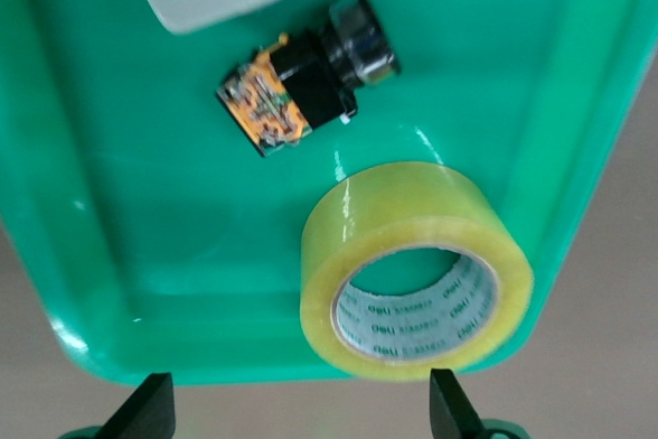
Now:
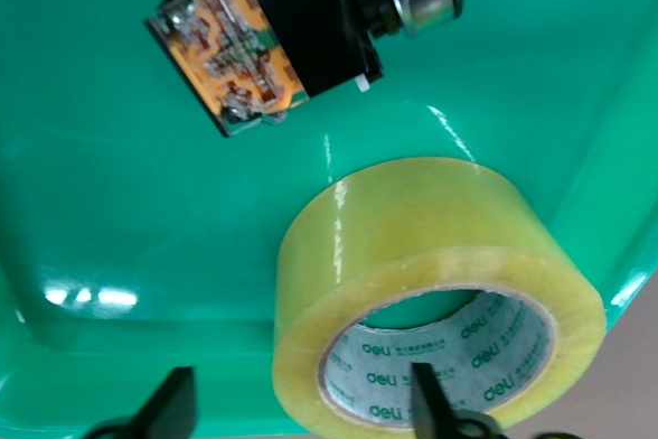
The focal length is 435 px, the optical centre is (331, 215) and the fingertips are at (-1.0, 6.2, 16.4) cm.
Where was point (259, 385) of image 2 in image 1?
[293, 343]
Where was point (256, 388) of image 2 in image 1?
[292, 344]
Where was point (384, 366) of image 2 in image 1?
[385, 321]
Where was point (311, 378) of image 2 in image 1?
[327, 319]
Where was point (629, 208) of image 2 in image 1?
[550, 189]
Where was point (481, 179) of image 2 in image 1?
[438, 174]
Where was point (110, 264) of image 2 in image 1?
[185, 252]
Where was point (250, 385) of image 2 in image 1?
[287, 343]
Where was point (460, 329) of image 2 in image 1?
[442, 291]
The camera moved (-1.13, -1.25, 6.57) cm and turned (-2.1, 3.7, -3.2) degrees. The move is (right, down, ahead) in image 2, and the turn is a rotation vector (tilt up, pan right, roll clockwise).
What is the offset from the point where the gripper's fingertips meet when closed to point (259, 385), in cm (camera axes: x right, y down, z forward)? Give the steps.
Match in image 1: (293, 343)
Lens distortion: small
Without the rotation = (293, 343) rotated by (2.1, -3.7, 3.2) degrees = (258, 324)
Shift in y = 324 - 385 = -61 px
Pixels from centre = 324 - 215 = 109 px
Depth = (focal length * move down - pixels from centre * move ahead) / shift = (435 * (-1.25) - 109 * 6.57) / (-61) = (-543.75 - 716.13) / (-61) = -1259.88 / (-61) = 20.7 cm
Right of the camera = (x - centre x) * depth / focal length = (259 - 331) * 20.7 / 435 = -3.4 cm
Down from the camera = (y - centre y) * depth / focal length = (385 - 215) * 20.7 / 435 = 8.1 cm
From the fingertips = (right, down, depth) - fingertips = (-3.4, 8.1, 20.7) - (-1.0, 6.2, 16.4) = (-2.4, 1.9, 4.3) cm
Between the fingers? no
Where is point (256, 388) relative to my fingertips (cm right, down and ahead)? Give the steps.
Match in image 1: (292, 344)
Lens distortion: small
Without the rotation = (292, 344) rotated by (2.1, -3.7, 3.2) degrees = (257, 325)
Shift in y = 325 - 388 = -63 px
Pixels from centre = 325 - 215 = 110 px
Depth = (focal length * move down - pixels from centre * move ahead) / shift = (435 * (-1.25) - 110 * 6.57) / (-63) = (-543.75 - 722.7) / (-63) = -1266.45 / (-63) = 20.1 cm
Right of the camera = (x - centre x) * depth / focal length = (256 - 331) * 20.1 / 435 = -3.5 cm
Down from the camera = (y - centre y) * depth / focal length = (388 - 215) * 20.1 / 435 = 8.0 cm
From the fingertips = (right, down, depth) - fingertips = (-3.5, 8.0, 20.1) - (-1.0, 6.2, 16.4) = (-2.5, 1.8, 3.7) cm
Between the fingers? no
